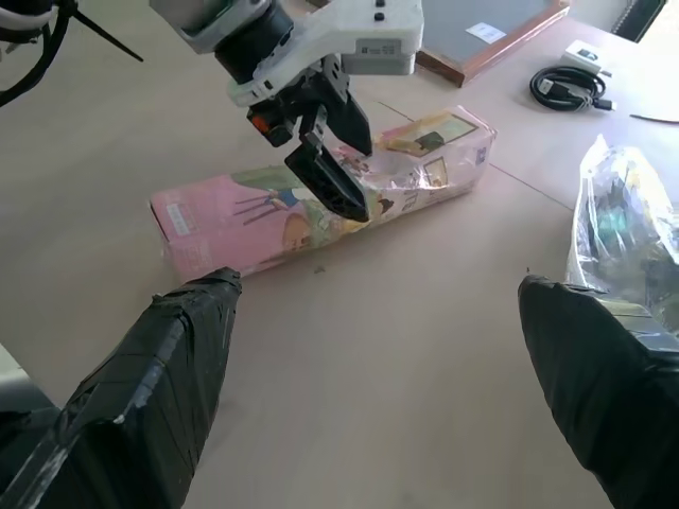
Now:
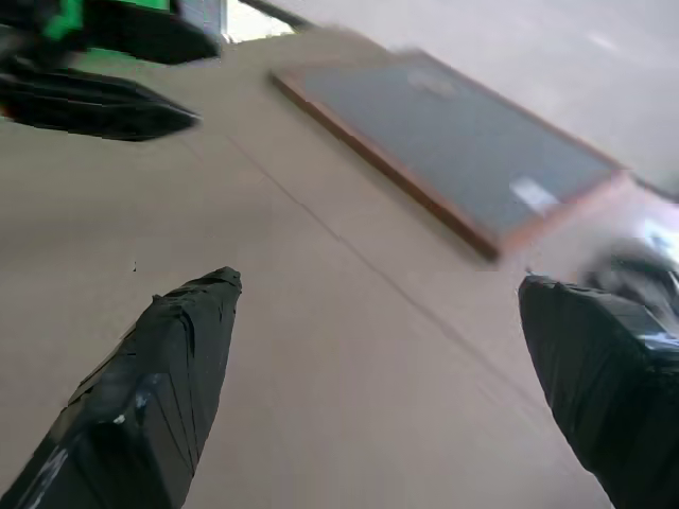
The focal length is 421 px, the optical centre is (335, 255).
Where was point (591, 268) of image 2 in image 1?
[531, 79]
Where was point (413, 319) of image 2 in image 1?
[405, 122]
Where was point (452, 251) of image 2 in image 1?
[427, 80]
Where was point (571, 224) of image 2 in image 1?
[517, 52]
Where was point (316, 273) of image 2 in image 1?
hidden
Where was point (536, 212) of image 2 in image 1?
[488, 44]
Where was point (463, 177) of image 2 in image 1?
[430, 26]
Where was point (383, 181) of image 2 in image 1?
hidden
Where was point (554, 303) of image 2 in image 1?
on the gripper
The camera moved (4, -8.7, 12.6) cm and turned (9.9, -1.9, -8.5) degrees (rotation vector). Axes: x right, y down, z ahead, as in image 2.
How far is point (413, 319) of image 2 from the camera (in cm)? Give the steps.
In image 1: (405, 122)
Lens distortion: small
With the camera's turn undone = (405, 122) rotated by (-9.9, 1.9, 8.5) degrees = (430, 210)
Disparity in y = 210 - 319 = -109 px
Pixels from centre = 210 - 255 = -45 px
Depth = (focal length * move down - pixels from centre * move ahead) / disparity = (421 * (-8.7) - (-45) * 12.6) / (-109) = (-3662.7 - (-567)) / (-109) = -3095.7 / (-109) = 28.4 cm
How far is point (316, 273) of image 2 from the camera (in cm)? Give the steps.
In image 1: hidden, so can't triangulate
Depth: about 29.8 cm
